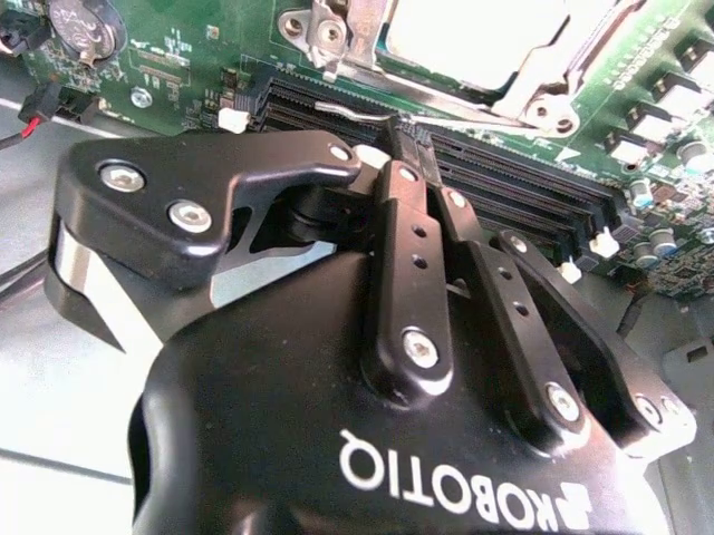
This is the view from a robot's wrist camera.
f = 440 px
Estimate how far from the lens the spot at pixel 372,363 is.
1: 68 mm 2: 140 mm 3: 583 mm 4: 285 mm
1
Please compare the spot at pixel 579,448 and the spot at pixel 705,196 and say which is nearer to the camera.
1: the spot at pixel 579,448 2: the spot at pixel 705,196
1
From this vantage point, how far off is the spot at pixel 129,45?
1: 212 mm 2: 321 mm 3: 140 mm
3
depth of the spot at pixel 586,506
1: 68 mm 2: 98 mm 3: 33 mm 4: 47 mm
1
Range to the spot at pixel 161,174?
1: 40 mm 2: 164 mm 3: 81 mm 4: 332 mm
3
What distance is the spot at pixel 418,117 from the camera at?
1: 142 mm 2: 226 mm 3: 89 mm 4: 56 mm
1
